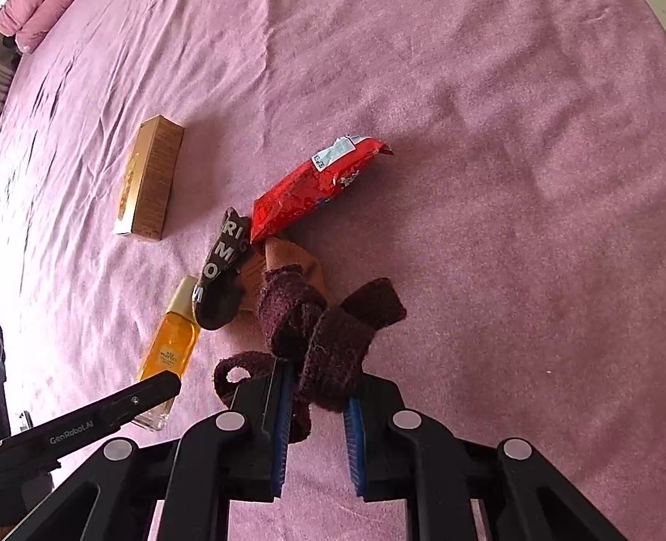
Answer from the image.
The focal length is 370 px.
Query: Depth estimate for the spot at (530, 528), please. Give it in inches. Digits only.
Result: 1.7
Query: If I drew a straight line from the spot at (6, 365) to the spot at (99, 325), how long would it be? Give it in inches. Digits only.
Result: 20.0
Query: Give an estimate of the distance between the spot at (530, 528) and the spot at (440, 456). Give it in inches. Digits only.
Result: 1.0
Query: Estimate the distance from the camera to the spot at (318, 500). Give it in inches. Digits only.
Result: 8.9
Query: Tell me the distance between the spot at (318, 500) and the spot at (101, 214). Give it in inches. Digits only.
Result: 16.2
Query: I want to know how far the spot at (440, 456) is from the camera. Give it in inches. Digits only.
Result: 2.5
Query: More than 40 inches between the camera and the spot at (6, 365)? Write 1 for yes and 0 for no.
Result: 0
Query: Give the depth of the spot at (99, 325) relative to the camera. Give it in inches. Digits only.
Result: 14.4
